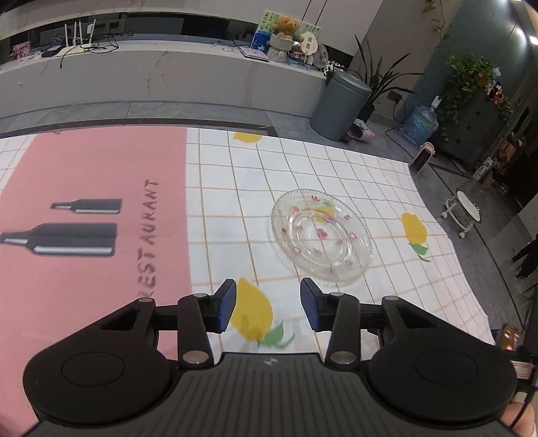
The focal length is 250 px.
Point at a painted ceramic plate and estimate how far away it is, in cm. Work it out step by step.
Pixel: (316, 229)
Endpoints: (274, 205), (368, 265)
Size in the image = √((368 − 274)² + (265 − 205)²) = 112 px
Real size ≈ 15.7 cm
Distance from the camera = focal length × real size ÷ size in the image = 250 × 15.7 ÷ 112 = 35.0 cm
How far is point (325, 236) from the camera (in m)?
0.339
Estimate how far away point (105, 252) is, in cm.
22.6
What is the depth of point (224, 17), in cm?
107.3
